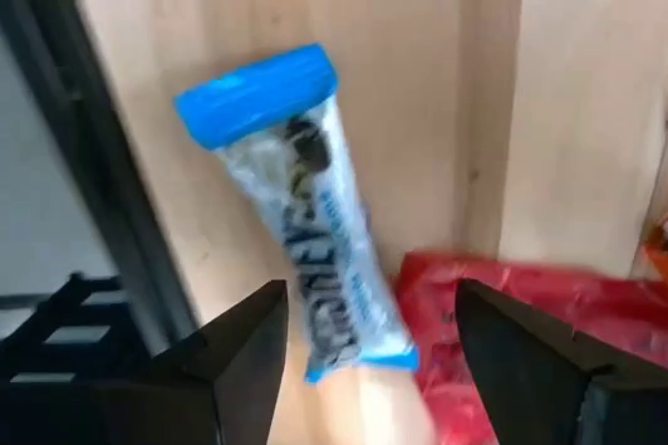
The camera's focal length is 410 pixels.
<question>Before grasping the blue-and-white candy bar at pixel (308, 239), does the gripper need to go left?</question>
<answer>Yes.</answer>
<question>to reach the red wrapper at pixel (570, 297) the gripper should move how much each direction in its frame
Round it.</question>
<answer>5 cm to the right, 0 cm down, 0 cm forward.</answer>
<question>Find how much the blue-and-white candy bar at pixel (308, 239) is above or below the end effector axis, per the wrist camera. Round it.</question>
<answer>2 cm up.</answer>
